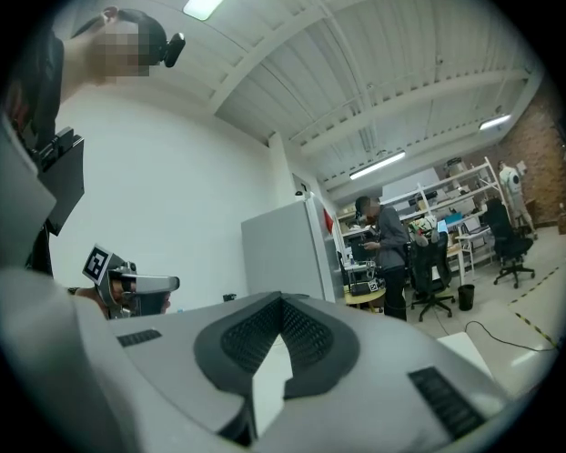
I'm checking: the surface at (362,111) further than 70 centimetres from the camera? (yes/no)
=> yes
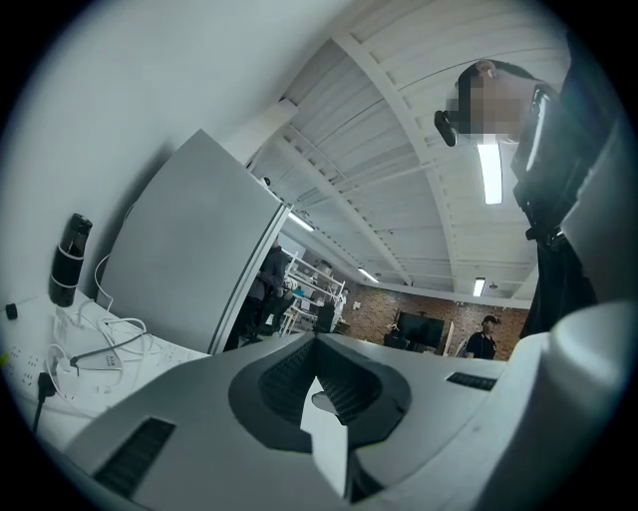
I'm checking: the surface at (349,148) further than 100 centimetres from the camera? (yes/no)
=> yes
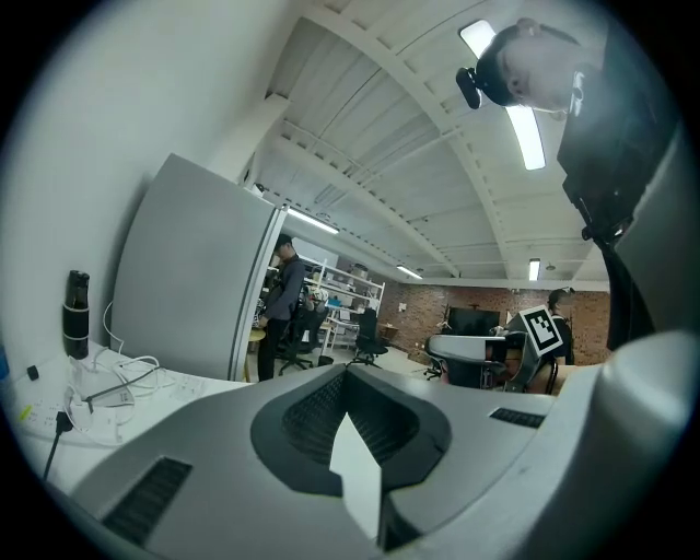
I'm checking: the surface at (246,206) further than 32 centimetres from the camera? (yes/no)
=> yes
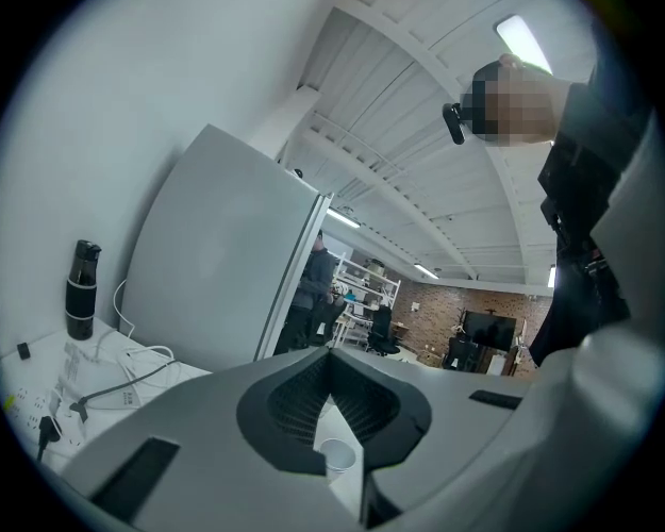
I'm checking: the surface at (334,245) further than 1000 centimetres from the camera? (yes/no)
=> no
